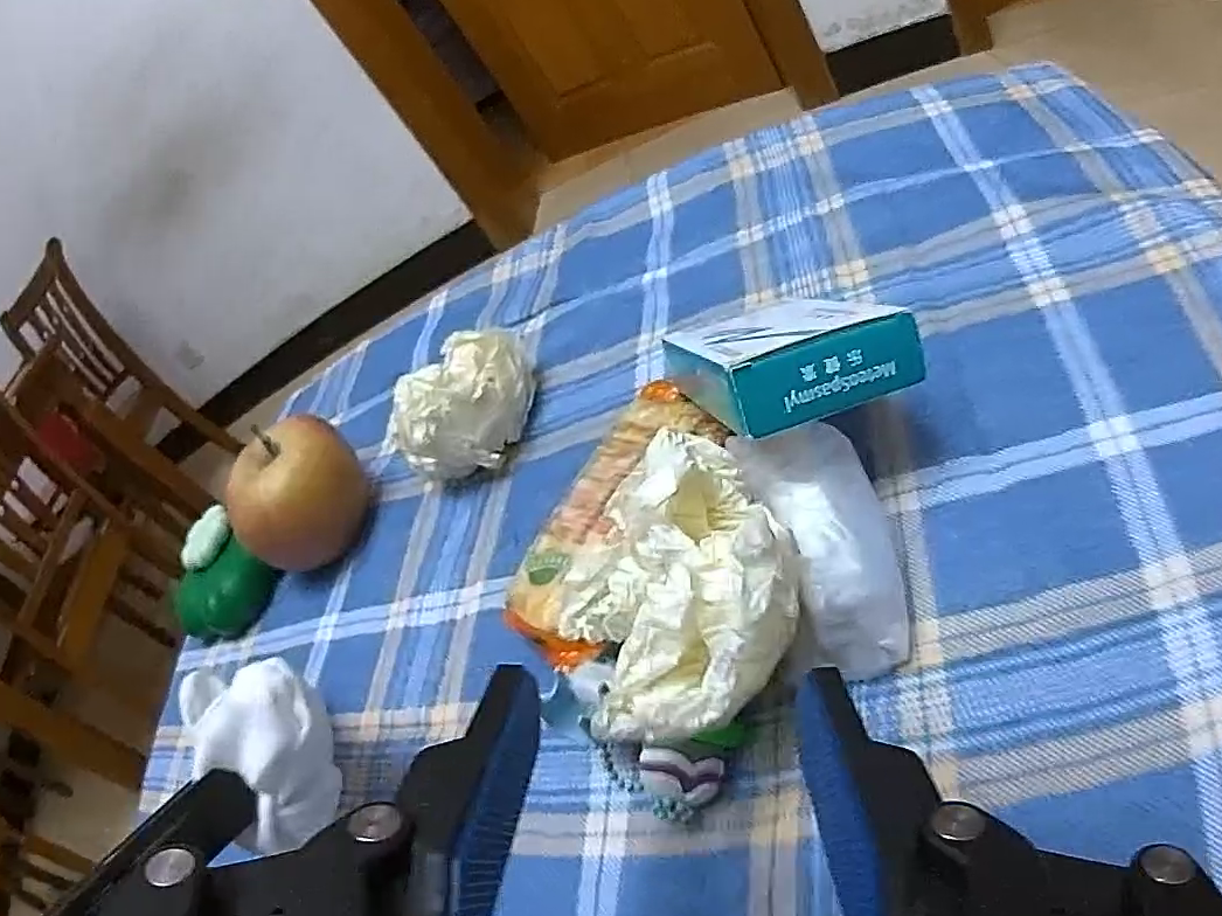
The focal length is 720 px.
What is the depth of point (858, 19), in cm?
141.8
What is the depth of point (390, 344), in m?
0.414
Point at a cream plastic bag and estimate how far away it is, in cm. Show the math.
Position in the image: (693, 587)
Endpoints: (603, 738), (745, 491)
Size in the image = sqrt((745 - 603)**2 + (738 - 491)**2) = 285 px
Actual size ~ 6.0 cm
Distance from the camera = focal length * actual size / size in the image = 720 * 6.0 / 285 = 15.2 cm
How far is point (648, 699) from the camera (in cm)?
13.3
